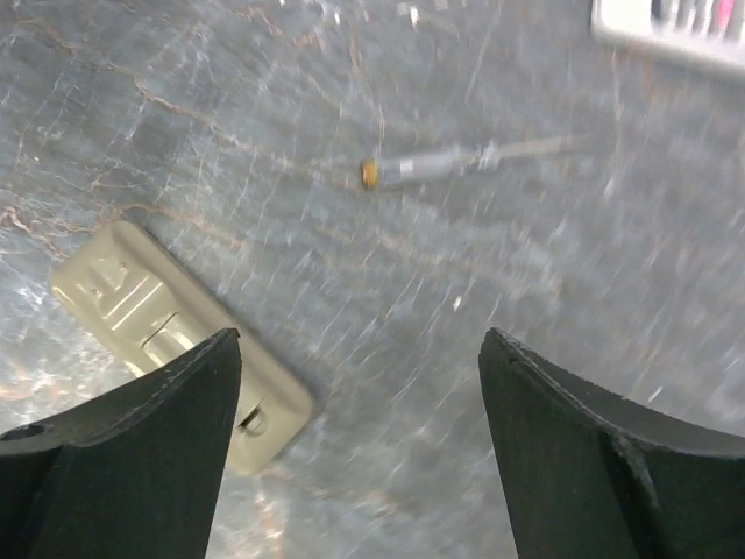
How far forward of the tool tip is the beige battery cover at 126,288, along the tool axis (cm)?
6
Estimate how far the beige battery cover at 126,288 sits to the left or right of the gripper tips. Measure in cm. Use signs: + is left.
11
